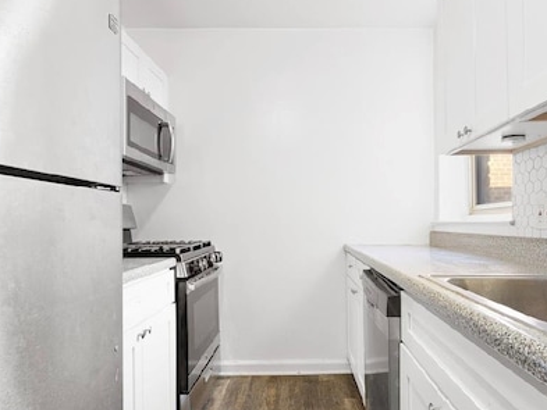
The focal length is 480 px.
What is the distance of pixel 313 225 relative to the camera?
331 centimetres

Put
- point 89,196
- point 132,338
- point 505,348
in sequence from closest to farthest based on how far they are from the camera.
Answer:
point 505,348, point 89,196, point 132,338

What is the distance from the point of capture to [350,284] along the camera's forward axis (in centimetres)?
311

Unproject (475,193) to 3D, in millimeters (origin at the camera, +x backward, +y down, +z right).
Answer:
(-3164, -73, 1360)

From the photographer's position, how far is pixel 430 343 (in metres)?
1.13

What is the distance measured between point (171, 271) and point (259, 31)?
76.5 inches

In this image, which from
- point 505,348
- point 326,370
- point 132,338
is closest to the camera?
point 505,348

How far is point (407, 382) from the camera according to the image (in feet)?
4.34

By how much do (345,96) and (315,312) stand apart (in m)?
1.52

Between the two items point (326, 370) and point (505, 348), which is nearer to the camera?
point (505, 348)

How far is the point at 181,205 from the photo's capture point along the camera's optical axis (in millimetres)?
3322

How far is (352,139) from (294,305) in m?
1.22

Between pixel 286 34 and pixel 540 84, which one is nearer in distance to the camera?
pixel 540 84

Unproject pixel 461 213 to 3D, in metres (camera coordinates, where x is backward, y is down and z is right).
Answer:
(-3.19, 0.06, 1.28)

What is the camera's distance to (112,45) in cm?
121

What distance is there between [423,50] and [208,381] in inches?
102

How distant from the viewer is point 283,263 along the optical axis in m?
3.30

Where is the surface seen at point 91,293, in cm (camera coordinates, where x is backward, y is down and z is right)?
(-106, 20, -40)

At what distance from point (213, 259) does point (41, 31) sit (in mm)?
2096

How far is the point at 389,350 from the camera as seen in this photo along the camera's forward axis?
147 centimetres

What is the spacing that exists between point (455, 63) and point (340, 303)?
187 centimetres

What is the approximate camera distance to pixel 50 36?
0.93 meters

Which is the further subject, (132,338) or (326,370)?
(326,370)
